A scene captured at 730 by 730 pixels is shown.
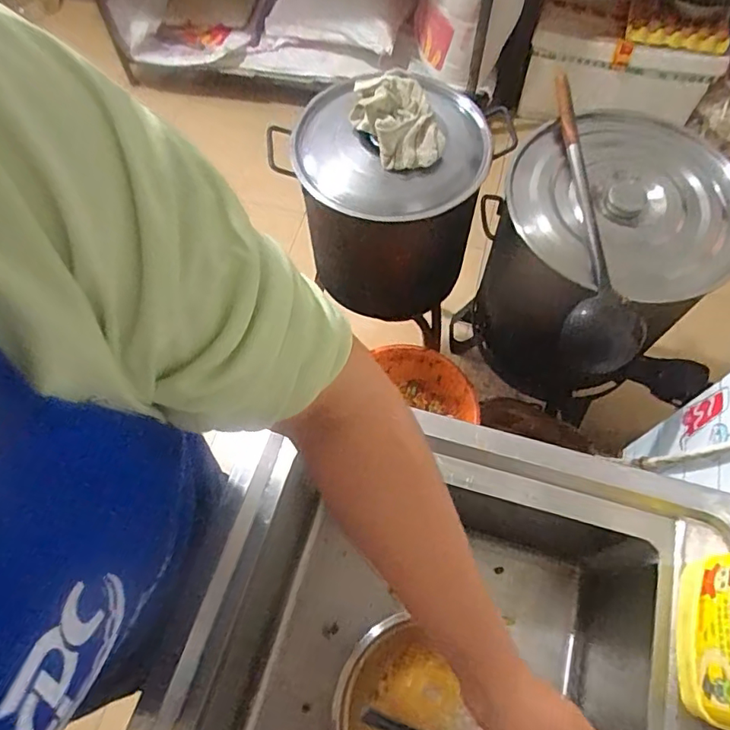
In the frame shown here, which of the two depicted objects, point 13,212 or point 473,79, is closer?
point 13,212

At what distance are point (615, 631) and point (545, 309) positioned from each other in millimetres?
510

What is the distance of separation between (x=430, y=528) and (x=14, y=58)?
0.31 metres

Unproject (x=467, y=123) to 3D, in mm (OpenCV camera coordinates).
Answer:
(171, -400, 899)

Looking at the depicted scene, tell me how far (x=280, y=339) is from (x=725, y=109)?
191.7cm

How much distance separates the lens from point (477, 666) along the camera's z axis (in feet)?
1.10

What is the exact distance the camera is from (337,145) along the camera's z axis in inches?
34.41

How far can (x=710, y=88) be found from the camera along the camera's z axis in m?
1.59

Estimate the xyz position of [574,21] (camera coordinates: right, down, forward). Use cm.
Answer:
(71.7, -117.0, 185.1)

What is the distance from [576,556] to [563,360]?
1.108ft

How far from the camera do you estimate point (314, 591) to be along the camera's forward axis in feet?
2.50

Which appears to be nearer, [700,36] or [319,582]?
[319,582]

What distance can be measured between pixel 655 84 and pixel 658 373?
40.10 inches

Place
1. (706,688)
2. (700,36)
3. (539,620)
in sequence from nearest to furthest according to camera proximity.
(706,688) → (539,620) → (700,36)

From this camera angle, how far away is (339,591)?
0.76 meters

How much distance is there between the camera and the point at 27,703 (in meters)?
0.24

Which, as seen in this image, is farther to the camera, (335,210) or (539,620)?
(335,210)

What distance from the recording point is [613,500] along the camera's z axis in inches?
22.98

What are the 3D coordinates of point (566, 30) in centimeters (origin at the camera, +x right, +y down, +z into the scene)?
(71.3, -118.1, 191.6)

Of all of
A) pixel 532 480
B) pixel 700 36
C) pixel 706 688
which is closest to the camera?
pixel 706 688

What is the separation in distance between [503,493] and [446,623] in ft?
0.89

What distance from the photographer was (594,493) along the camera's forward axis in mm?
588

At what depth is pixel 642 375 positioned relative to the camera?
1.26m
